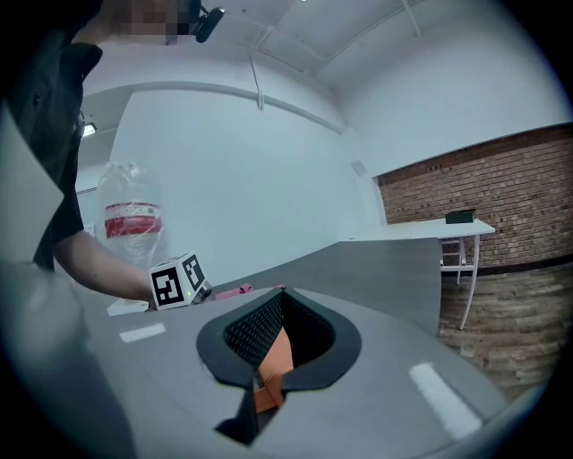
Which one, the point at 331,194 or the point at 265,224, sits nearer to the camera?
the point at 265,224

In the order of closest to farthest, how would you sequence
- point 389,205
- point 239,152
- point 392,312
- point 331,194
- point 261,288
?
point 392,312
point 261,288
point 239,152
point 331,194
point 389,205

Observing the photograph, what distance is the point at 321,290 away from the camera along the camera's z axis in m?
0.43

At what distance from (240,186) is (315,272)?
2.031ft

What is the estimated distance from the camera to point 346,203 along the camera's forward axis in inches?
50.96

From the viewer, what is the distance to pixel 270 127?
0.91m

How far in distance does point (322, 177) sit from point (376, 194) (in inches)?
31.93

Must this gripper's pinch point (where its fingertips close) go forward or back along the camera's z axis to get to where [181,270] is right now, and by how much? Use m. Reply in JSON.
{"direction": "forward", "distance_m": 0.051}

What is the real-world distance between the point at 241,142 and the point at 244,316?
37.50 inches

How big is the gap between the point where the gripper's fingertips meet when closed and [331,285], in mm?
418

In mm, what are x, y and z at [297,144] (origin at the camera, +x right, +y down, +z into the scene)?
(83, -643, 1028)

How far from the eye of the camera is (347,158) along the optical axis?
1445mm

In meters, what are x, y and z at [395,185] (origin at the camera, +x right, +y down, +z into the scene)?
(1.270, -0.444, 1.323)

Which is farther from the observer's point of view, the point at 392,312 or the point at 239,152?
the point at 239,152

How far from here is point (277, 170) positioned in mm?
898

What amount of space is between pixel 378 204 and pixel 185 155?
71.98 inches

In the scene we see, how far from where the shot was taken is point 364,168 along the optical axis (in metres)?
1.41

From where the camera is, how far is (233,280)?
2.210 feet

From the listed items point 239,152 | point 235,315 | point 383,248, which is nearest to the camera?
point 235,315

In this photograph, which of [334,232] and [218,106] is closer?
[218,106]

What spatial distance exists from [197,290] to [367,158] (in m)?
1.89

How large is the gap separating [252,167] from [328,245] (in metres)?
0.81

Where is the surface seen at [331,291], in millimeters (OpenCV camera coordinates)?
(146, 229, 409)

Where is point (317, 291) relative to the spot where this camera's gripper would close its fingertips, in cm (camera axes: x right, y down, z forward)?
(10.9, 18.5, 32.5)

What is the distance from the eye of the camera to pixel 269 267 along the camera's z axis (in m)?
0.80

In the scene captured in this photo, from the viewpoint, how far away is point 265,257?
0.79m

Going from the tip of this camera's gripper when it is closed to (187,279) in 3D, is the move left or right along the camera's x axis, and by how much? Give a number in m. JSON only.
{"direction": "left", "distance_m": 0.140}
